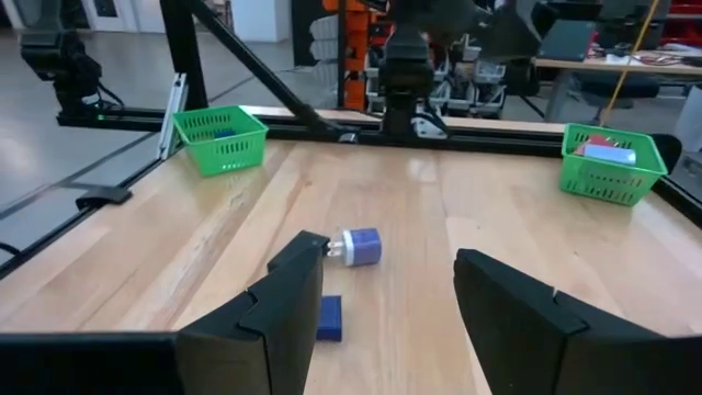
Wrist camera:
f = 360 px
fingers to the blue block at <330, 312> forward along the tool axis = 13.4 cm
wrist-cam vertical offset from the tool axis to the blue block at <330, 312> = Down by 12.5 cm
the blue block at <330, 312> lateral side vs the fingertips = Left
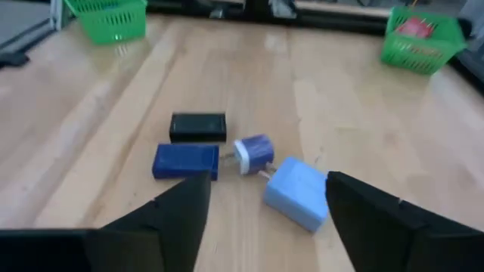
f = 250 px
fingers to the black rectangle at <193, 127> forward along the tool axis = 15.8 cm
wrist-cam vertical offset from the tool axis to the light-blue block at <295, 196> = Down by 6.1 cm
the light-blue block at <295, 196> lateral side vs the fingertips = Right
